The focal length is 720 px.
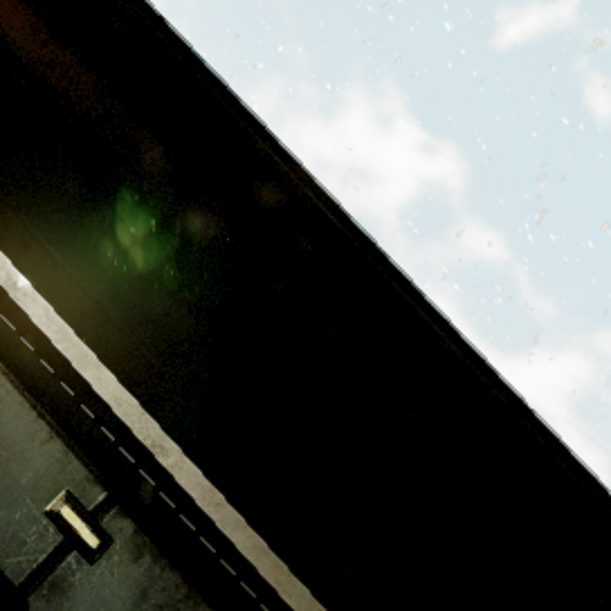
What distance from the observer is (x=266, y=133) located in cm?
120

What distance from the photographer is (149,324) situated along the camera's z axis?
4.35 feet

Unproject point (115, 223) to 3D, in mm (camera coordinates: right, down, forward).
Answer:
(-352, -157, 1279)

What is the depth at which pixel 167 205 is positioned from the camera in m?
1.26

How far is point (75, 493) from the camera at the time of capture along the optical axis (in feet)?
4.42

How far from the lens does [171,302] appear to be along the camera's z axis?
1.31 m

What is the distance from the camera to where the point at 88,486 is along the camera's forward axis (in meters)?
1.36

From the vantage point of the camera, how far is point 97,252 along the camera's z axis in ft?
4.26

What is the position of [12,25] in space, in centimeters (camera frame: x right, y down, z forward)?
(-53, -51, 120)

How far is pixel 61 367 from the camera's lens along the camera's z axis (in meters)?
1.37

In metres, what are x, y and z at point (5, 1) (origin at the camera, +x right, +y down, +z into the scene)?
(-0.54, -0.55, 1.19)

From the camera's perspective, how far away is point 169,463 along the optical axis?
4.58ft
